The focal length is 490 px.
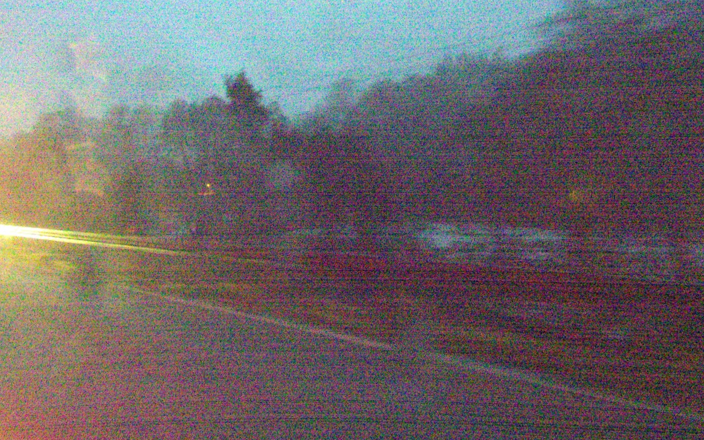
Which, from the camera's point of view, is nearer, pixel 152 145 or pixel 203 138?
pixel 203 138

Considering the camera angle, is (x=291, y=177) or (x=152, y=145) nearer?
(x=291, y=177)

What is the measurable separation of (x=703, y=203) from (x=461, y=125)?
24.4 metres

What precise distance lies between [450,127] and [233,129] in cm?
3250

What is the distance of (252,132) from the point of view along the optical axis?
67.3 meters

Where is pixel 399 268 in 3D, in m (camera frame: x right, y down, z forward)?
(3.67, 3.61, 39.19)

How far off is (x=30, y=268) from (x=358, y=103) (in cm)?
3359

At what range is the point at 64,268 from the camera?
34.6 ft

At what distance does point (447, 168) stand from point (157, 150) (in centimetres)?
5147

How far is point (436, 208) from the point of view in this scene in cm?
3634

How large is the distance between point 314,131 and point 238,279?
1404 centimetres

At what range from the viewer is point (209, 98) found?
6566 centimetres

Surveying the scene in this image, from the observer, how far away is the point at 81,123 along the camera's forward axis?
7301cm

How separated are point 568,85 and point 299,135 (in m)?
30.4

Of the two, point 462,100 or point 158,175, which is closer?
point 462,100

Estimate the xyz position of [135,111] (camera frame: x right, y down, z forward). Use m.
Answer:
(-34.61, -16.89, 75.93)

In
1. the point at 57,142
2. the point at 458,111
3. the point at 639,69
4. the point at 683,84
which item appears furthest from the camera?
the point at 57,142

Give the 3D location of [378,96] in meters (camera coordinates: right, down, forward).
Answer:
(2.21, -9.98, 40.91)

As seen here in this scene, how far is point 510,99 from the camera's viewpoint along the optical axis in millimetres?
30306

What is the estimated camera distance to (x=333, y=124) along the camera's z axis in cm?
4598

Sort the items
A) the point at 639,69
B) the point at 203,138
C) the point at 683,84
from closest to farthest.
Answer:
the point at 639,69, the point at 683,84, the point at 203,138

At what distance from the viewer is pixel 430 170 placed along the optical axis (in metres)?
39.1

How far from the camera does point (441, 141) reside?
41512mm
